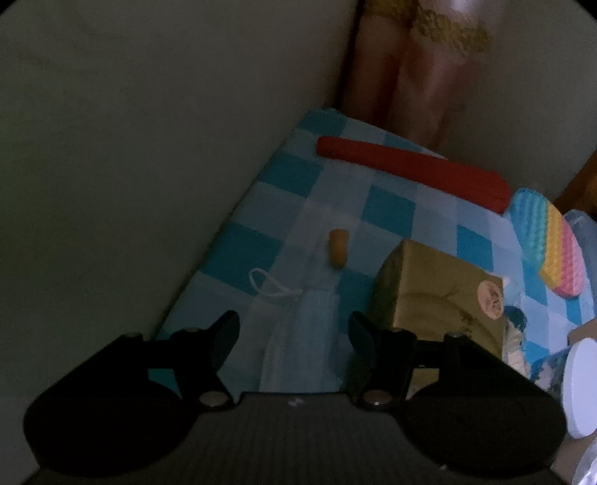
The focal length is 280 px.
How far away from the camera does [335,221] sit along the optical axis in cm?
25.4

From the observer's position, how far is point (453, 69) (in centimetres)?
29.2

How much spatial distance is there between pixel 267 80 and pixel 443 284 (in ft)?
0.660

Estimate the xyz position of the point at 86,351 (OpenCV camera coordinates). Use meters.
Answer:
(-0.112, 0.055, 0.110)

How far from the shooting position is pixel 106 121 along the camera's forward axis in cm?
8.1

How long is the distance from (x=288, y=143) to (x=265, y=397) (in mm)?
295

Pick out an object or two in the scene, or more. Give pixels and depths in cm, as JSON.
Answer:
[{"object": "light blue face mask", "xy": [302, 335], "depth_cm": 16.0}, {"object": "small orange earplug", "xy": [337, 248], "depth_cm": 22.6}]

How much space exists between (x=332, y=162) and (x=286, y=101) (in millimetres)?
85

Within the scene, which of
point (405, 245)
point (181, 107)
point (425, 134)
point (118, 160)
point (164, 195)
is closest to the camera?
point (118, 160)

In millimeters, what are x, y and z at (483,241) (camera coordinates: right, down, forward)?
(215, -10, 269)

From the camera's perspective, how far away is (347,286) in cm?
21.9

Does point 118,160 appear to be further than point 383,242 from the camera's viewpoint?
No

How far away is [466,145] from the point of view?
865 millimetres

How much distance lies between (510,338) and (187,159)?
0.911 feet

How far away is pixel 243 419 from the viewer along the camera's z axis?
5.1 cm

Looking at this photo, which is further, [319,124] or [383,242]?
[319,124]

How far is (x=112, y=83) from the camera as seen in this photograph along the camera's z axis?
0.240 feet

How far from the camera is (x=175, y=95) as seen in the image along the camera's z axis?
112 mm
